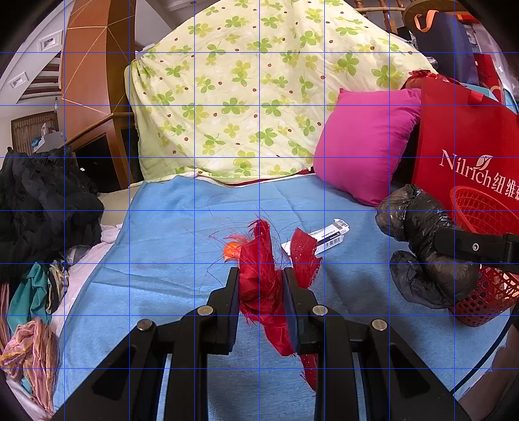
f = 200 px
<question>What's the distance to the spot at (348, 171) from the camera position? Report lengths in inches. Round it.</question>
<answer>19 inches</answer>
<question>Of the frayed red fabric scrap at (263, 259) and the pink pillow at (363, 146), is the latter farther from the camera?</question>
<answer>Yes</answer>
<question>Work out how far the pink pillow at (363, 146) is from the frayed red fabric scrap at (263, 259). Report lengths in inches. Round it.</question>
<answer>19 inches</answer>
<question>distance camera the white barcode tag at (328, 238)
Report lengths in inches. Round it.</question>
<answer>13 inches</answer>
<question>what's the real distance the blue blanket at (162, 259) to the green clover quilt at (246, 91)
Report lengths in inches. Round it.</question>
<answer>35 inches</answer>
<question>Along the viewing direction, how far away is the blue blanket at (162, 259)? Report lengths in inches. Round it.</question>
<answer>15 inches</answer>
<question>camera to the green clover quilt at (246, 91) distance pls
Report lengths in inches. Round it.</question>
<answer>33 inches</answer>
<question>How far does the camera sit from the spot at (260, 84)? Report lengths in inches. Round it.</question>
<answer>32 inches</answer>
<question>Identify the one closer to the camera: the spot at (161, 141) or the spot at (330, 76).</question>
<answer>The spot at (330, 76)</answer>
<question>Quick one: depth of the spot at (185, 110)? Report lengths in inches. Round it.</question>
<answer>33 inches</answer>
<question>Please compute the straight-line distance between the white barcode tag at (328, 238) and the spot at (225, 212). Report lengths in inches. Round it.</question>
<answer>12 inches</answer>
